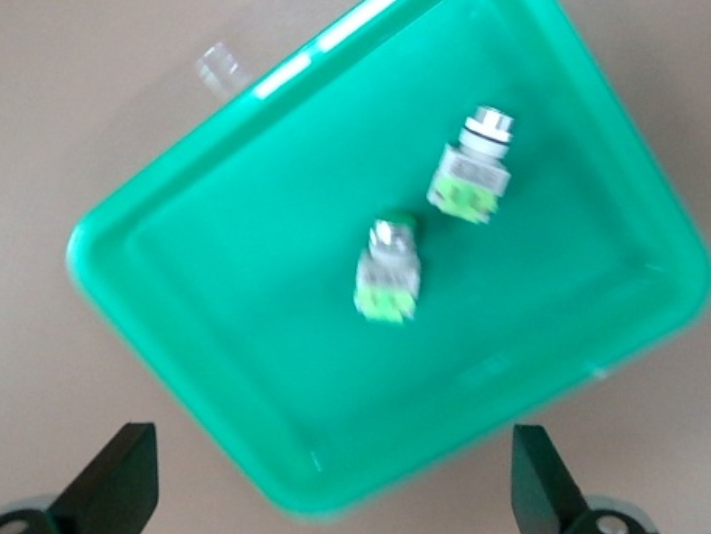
Gripper needs to face the green tray located at (220, 257). What's the shift across and up/down in cm? Answer: Left 9.5 centimetres and up 0.9 centimetres
Along the approach vector, what's the offset from the TCP to the green tray located at (220, 257) in cm? Answer: About 24.4 centimetres
